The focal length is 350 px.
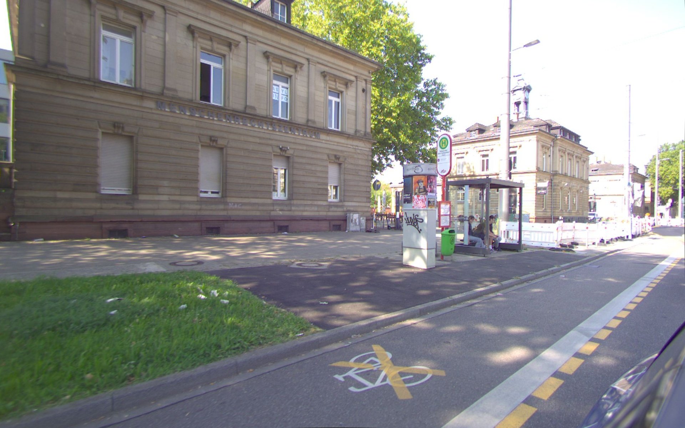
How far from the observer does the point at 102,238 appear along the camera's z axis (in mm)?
12251

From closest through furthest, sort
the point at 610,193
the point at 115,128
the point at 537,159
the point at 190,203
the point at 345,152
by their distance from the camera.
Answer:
the point at 115,128, the point at 190,203, the point at 345,152, the point at 537,159, the point at 610,193

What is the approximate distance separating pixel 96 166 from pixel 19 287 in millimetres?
8804

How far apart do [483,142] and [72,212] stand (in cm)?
4298

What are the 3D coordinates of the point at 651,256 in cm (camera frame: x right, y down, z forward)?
(1132, 161, 1276)

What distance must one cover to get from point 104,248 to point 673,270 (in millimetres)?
15698

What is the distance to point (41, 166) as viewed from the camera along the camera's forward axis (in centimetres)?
1137

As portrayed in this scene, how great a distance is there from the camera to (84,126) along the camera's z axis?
39.7ft

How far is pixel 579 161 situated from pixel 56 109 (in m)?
55.2

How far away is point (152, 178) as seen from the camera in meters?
13.5

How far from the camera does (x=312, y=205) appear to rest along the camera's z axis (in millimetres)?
18390

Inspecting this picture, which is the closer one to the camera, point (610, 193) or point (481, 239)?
point (481, 239)

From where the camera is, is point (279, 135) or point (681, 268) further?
point (279, 135)

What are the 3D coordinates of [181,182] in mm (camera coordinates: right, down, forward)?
(-6262, -1049, 14148)

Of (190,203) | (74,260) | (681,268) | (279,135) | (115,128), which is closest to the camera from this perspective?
(74,260)

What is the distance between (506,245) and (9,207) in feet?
54.8

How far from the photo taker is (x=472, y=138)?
46.4m

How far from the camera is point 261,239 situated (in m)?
13.6

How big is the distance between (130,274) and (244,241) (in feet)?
22.0

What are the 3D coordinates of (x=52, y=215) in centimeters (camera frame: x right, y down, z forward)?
(-929, 17, 1153)

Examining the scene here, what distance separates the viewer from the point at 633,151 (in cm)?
3375

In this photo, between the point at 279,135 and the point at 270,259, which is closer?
the point at 270,259

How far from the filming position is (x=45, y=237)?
1139 centimetres
